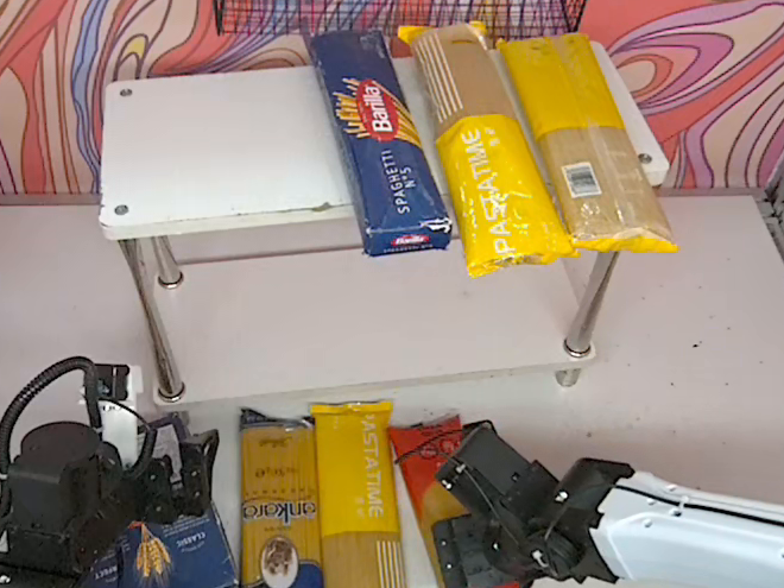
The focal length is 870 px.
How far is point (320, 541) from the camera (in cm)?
90.0
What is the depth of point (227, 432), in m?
0.992
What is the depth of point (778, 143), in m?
1.233
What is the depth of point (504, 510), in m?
0.684
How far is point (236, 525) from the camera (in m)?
0.916
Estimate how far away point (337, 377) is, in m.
0.981
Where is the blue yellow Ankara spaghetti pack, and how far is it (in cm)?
(283, 576), 86.8 cm
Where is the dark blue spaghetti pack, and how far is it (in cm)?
(399, 193), 69.9 cm
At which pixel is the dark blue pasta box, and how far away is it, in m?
(152, 581), 0.818 m
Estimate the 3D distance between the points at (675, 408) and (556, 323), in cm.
17.6
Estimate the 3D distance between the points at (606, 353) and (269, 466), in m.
0.438
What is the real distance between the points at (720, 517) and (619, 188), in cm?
28.5
